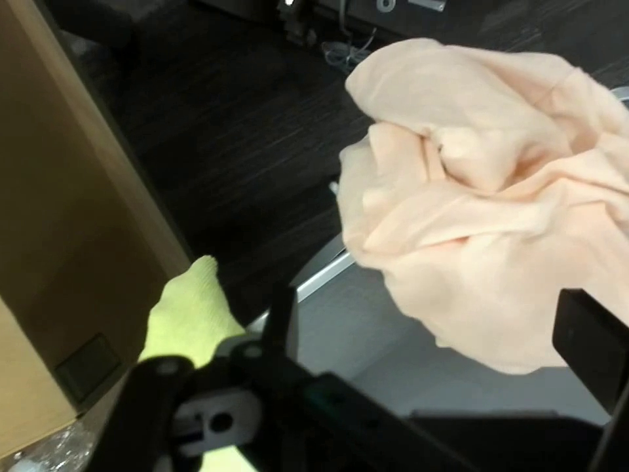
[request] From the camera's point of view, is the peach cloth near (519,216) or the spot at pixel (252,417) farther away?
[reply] The peach cloth near (519,216)
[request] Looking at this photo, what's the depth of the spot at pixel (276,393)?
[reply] Approx. 10 centimeters
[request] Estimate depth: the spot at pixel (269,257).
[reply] Approx. 139 centimeters
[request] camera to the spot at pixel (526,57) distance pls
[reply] Approx. 25 centimeters
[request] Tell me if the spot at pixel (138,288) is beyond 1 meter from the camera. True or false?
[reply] False
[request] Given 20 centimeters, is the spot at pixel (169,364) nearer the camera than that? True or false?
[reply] True
